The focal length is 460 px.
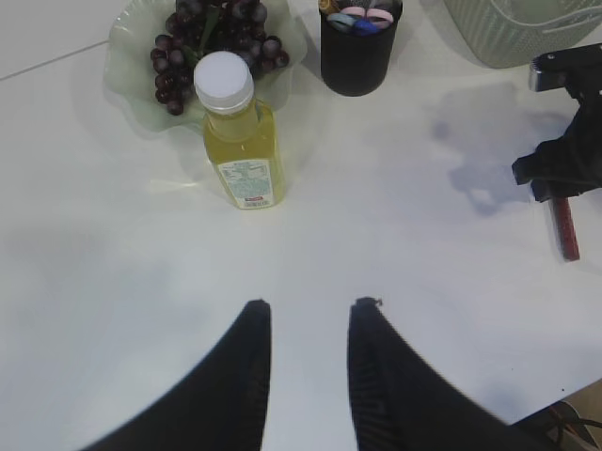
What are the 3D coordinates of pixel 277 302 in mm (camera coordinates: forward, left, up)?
(468, 24, -93)

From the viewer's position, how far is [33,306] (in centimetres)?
47.4

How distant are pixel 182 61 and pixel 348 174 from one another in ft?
0.746

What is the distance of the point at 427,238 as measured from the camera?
1.592ft

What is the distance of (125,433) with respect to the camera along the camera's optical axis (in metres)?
0.065

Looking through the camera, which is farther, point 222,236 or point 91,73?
point 91,73

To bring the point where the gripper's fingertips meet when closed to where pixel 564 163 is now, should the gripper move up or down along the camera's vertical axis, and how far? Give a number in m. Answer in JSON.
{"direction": "up", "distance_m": 0.068}

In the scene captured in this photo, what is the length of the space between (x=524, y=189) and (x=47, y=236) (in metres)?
0.512

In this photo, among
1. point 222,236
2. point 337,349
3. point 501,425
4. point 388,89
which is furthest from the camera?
point 388,89

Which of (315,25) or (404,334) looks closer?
(404,334)

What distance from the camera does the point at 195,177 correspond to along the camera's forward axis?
0.516 m

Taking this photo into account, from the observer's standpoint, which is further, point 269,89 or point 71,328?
point 269,89

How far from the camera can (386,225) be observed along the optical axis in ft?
1.612

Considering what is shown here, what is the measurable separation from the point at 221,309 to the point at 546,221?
0.349 metres

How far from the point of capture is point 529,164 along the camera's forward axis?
388 mm

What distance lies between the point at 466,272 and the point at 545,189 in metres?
0.118

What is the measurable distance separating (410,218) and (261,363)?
0.413 metres

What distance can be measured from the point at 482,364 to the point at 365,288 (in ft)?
0.423

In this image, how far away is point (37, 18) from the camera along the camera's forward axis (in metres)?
0.591

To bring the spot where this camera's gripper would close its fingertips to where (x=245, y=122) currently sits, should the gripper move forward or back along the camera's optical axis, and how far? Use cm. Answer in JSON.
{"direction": "forward", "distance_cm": 23.1}

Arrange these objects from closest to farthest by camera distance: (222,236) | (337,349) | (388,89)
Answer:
(337,349)
(222,236)
(388,89)

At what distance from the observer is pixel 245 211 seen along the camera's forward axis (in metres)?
0.501

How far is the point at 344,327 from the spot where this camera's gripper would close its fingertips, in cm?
35.1

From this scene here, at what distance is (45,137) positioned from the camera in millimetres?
536

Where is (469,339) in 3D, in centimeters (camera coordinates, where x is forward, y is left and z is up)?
(45.3, -16.3, -12.6)

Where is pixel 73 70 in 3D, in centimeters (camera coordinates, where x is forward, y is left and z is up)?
(56.5, 27.5, 16.9)

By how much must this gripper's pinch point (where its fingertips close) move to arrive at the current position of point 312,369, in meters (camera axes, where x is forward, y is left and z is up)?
(0.327, -0.008, -0.122)
